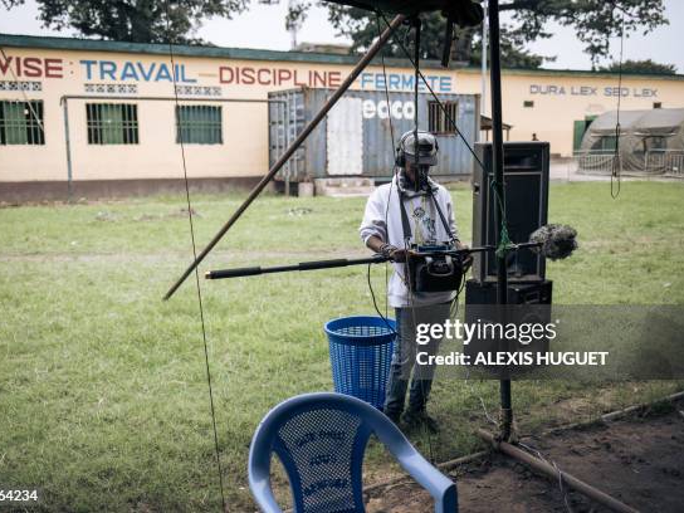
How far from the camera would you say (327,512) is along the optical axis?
2705 millimetres

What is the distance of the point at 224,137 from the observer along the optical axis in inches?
808

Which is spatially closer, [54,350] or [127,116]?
[54,350]

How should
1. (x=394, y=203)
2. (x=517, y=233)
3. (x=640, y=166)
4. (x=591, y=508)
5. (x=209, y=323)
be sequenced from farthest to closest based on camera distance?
(x=640, y=166), (x=209, y=323), (x=517, y=233), (x=394, y=203), (x=591, y=508)

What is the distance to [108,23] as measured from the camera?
1080 inches

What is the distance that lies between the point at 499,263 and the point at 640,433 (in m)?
1.59

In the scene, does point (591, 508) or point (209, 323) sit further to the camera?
point (209, 323)

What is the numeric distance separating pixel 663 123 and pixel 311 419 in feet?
84.1

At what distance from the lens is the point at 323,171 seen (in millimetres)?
19384

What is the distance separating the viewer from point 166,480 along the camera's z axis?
3.61 m

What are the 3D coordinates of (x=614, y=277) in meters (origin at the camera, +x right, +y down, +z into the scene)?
(3.68, 0.28, 8.68)

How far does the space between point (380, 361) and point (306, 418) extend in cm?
172

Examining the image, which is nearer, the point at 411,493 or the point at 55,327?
the point at 411,493

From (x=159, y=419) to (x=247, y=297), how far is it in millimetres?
3278

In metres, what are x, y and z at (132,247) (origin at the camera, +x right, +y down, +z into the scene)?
(-3.54, -0.16, 10.73)

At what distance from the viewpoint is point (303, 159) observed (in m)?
19.1

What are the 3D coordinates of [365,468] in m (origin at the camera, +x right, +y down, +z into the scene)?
(0.14, 1.26, 3.81)

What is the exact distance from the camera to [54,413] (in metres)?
4.44

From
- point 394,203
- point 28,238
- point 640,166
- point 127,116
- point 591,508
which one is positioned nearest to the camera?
point 591,508

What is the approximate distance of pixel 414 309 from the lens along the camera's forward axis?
157 inches

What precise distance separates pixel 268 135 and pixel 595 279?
14.5 m

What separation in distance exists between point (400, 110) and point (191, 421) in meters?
17.3

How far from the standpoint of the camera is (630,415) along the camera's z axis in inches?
181
